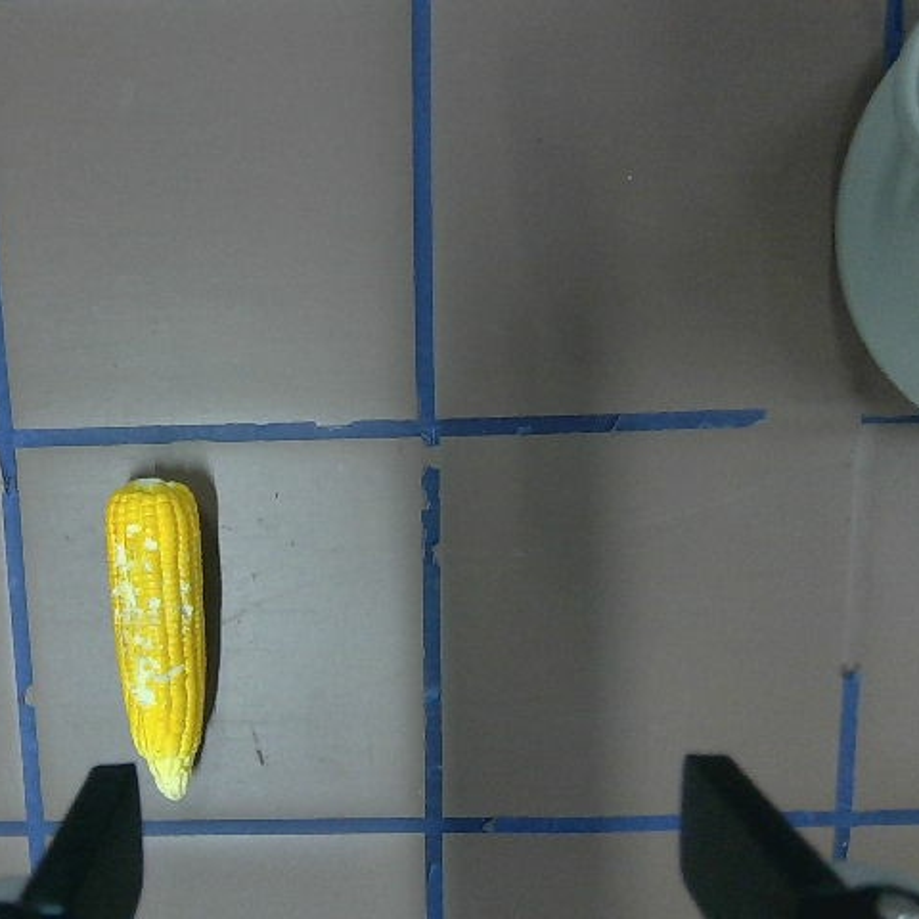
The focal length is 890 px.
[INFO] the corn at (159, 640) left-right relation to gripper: left
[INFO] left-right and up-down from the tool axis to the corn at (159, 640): 106 millimeters left, then 70 millimeters down
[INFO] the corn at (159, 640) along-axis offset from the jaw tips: 298 millimeters
